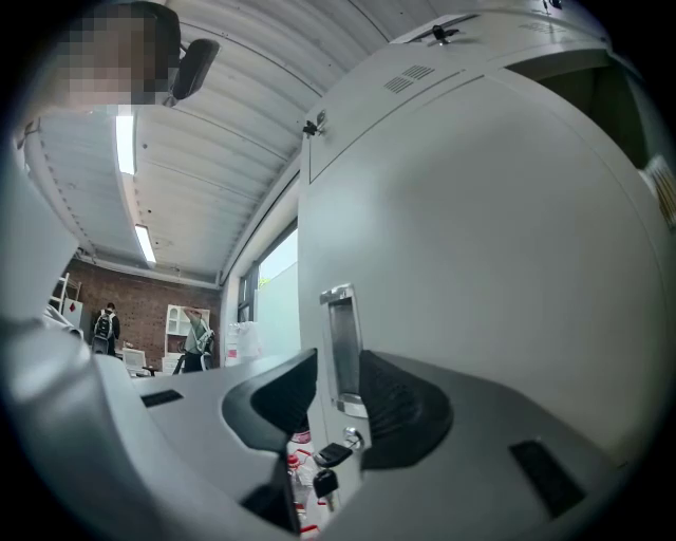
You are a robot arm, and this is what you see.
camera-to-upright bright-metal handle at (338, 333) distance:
12.7 centimetres
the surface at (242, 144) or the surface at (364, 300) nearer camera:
the surface at (364, 300)
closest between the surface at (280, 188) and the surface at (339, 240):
the surface at (339, 240)
